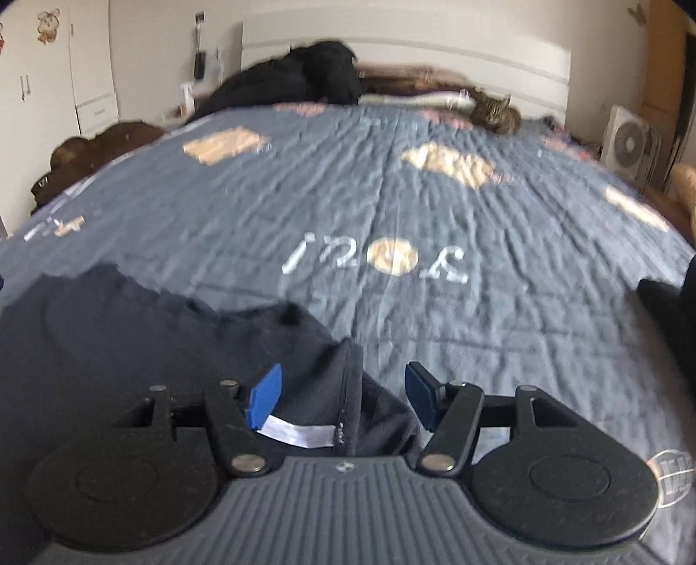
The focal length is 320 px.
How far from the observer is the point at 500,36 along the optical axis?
1046mm

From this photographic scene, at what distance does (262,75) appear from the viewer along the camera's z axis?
42.67 inches

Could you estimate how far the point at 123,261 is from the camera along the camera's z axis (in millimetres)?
332

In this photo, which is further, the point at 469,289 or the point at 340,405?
the point at 469,289

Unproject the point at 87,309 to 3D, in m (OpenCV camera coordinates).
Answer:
(-0.261, 0.018, 0.253)

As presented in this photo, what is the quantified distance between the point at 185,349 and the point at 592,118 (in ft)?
6.542

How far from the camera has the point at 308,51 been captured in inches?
43.52

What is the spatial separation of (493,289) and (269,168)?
1.432ft

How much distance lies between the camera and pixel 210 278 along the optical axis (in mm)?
311

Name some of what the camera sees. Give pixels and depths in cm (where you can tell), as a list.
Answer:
- white label (296, 435): 18.8 cm
- tabby cat (496, 113): 88.1 cm
- white fan (627, 144)

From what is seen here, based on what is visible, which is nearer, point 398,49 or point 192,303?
point 192,303

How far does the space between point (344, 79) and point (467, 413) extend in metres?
1.248

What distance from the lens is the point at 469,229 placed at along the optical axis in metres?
0.411

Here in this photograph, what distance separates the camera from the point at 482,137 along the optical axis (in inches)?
33.37

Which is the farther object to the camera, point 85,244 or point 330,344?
point 85,244

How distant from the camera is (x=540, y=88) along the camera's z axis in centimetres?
114.7

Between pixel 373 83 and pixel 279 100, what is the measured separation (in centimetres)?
37.1

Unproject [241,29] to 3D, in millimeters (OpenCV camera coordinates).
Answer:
(-563, -1439, 1272)
